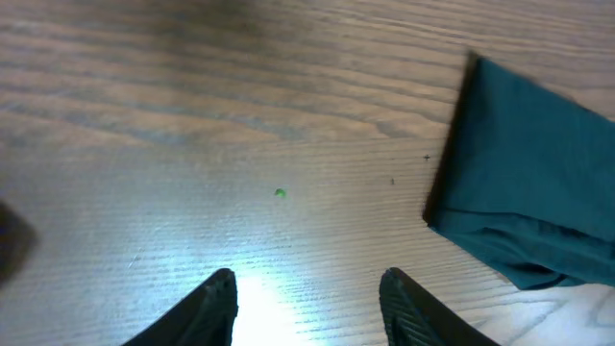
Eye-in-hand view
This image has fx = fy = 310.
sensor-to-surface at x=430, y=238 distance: 27.7 centimeters
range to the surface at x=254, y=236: 22.8 centimeters
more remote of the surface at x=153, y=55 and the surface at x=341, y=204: The surface at x=341, y=204
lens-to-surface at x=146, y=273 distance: 20.8 centimeters
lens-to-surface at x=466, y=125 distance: 26.9 centimeters
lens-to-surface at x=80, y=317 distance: 19.8 centimeters
